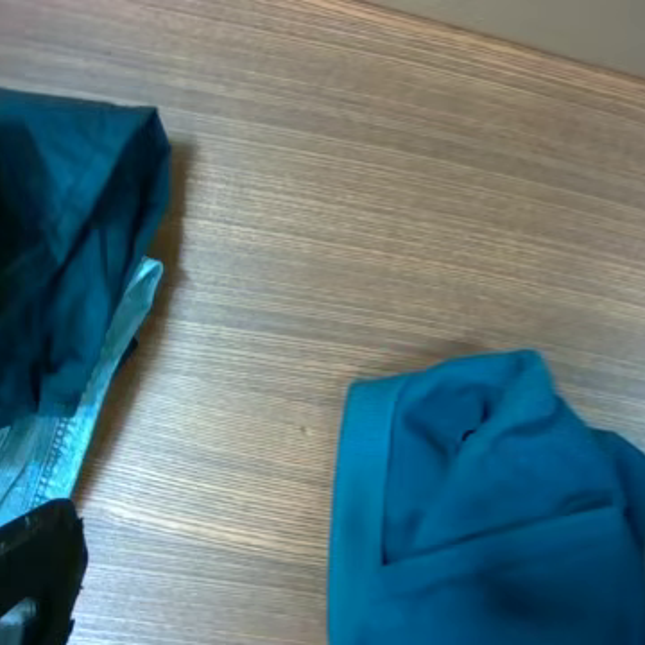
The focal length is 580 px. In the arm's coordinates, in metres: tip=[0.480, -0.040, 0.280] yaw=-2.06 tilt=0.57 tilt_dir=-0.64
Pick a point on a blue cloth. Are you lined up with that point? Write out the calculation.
Blue cloth: at (498, 500)
Spot straight below the gripper: (322, 423)
Gap right in the picture ~ 0.109 m
Gap up in the picture ~ -0.045 m
Picture right, in the arm's axes = (cos(yaw), sin(yaw)) = (cos(-2.06), sin(-2.06)) = (-0.470, -0.883)
Picture up, in the arm's axes = (-sin(yaw), cos(yaw)) = (0.883, -0.470)
Move = gap right * picture right + gap up * picture up = 0.109 * (-0.470, -0.883) + (-0.045) * (0.883, -0.470) = (-0.091, -0.075) m
Target = tip + move = (0.480, -0.040) + (-0.091, -0.075) = (0.389, -0.115) m
Length of the move = sqrt((-0.091)**2 + (-0.075)**2) = 0.118 m
Lined up (within 0.02 m)? 0.118 >= 0.02, so no
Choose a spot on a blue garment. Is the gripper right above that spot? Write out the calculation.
Blue garment: at (33, 454)
Spot straight below the gripper: (322, 423)
Gap right in the picture ~ -0.170 m
Gap up in the picture ~ -0.017 m
Picture right, in the arm's axes = (cos(yaw), sin(yaw)) = (cos(-2.06), sin(-2.06)) = (-0.470, -0.883)
Picture up, in the arm's axes = (-sin(yaw), cos(yaw)) = (0.883, -0.470)
Move = gap right * picture right + gap up * picture up = -0.170 * (-0.470, -0.883) + (-0.017) * (0.883, -0.470) = (0.065, 0.158) m
Target = tip + move = (0.480, -0.040) + (0.065, 0.158) = (0.545, 0.118) m
Length of the move = sqrt(0.065**2 + 0.158**2) = 0.171 m
Lined up (within 0.02 m)? 0.171 >= 0.02, so no
